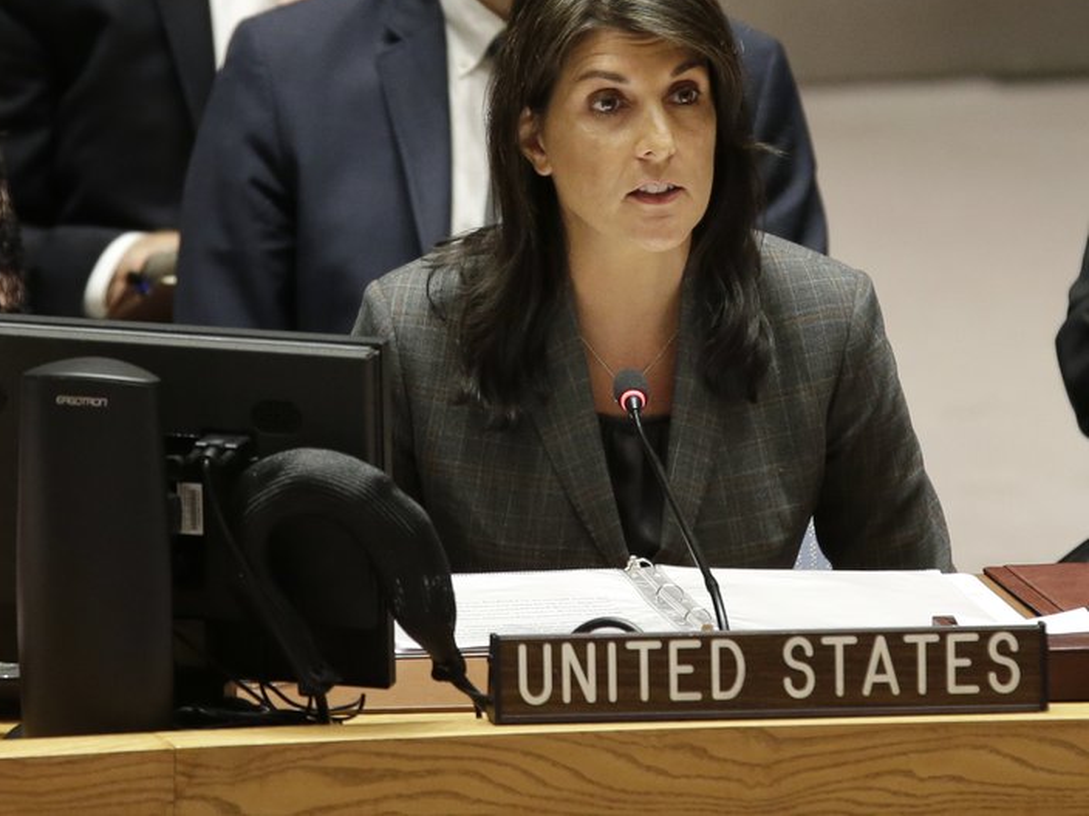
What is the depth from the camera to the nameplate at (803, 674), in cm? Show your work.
Edge pixels: (488, 681), (1046, 670)
Physical size across the view ~ 38.5 cm
Size in the image = sqrt((1046 - 488)**2 + (681 - 670)**2) = 558 px
Focal length ~ 12510 px
Depth = focal length * physical size / size in the image = 12510 * 38.5 / 558 = 863.1 cm
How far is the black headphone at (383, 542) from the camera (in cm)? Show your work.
Edge pixels: (242, 545), (488, 700)
Physical size across the view ~ 20.2 cm
Size in the image = sqrt((488 - 242)**2 + (700 - 545)**2) = 291 px
Depth = focal length * physical size / size in the image = 12510 * 20.2 / 291 = 868.4 cm
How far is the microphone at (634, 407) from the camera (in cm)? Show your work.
Edge pixels: (624, 370), (718, 630)
Physical size across the view ~ 19.9 cm
Size in the image = sqrt((718 - 624)**2 + (630 - 370)**2) = 276 px
Depth = focal length * physical size / size in the image = 12510 * 19.9 / 276 = 902.0 cm
